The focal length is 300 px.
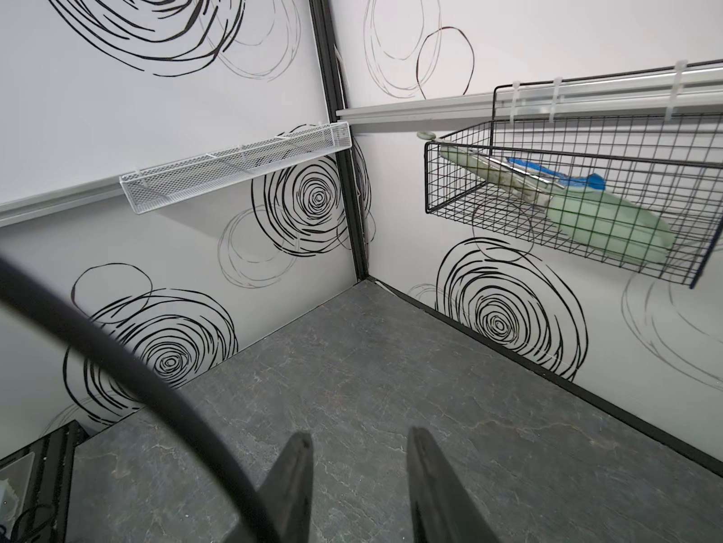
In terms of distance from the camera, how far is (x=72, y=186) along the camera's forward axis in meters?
0.492

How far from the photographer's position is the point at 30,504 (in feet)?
1.550

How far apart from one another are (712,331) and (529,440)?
25.8 centimetres

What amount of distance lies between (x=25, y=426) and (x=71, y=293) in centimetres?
25.3

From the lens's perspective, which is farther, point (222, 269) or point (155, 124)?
point (222, 269)

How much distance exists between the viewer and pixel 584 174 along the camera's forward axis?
0.393 m

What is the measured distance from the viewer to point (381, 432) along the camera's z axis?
495 mm

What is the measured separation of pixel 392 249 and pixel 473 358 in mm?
355

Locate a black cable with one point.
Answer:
[75,329]

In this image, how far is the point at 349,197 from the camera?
835 mm

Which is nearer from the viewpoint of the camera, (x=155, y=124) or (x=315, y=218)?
(x=155, y=124)

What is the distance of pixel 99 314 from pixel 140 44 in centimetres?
46.5

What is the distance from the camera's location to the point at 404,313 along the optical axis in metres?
0.734

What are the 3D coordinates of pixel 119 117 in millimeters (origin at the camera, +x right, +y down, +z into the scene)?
(-419, -249, 518)

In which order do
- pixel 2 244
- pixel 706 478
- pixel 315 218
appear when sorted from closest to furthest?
pixel 706 478
pixel 2 244
pixel 315 218

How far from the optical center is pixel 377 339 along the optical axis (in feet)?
2.217

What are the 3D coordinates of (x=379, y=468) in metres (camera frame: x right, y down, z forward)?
(0.026, 0.271, 0.447)

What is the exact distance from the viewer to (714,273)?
359 mm
